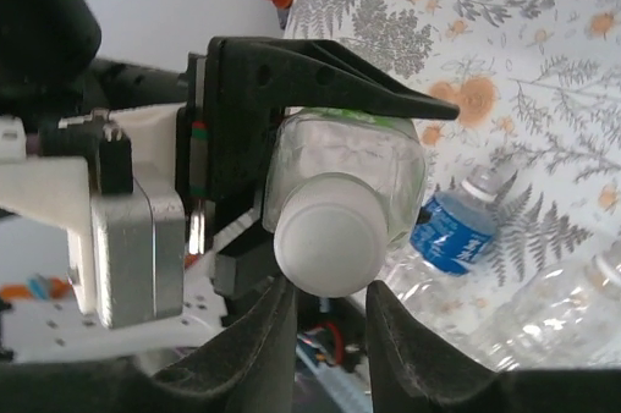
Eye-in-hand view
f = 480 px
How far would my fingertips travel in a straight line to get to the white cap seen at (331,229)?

Around 25 mm, I'd say.

